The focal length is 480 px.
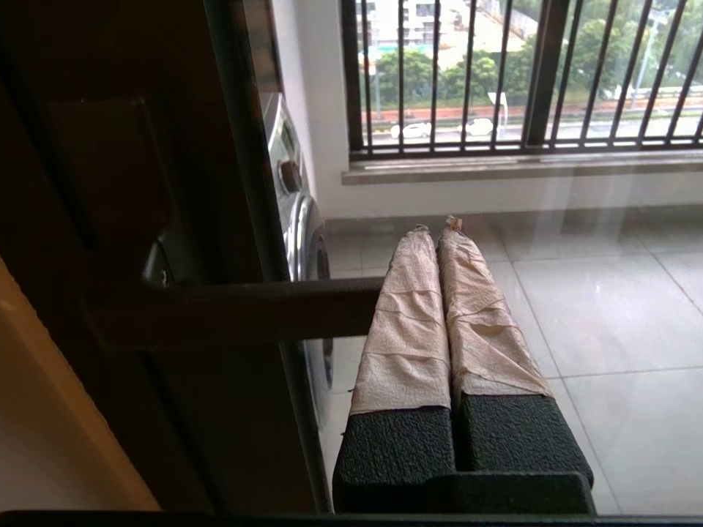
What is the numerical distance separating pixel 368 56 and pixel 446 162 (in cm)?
52.9

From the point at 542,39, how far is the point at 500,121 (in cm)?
34.5

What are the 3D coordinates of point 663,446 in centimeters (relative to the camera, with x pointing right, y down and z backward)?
(86.6, 50.9, -123.2)

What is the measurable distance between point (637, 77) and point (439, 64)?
811mm

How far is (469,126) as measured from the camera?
198.5cm

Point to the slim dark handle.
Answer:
(238, 311)

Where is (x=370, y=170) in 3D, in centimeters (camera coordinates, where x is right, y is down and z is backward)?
(8.4, -39.0, -199.9)

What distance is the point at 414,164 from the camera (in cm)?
201.4

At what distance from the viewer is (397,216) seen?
2118 millimetres

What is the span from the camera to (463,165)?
1.991 m

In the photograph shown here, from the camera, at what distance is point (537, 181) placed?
1.999 meters

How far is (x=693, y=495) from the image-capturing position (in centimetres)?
112.1

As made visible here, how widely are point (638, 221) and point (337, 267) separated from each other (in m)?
1.387

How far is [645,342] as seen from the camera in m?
1.525

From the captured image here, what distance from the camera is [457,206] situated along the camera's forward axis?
6.823ft
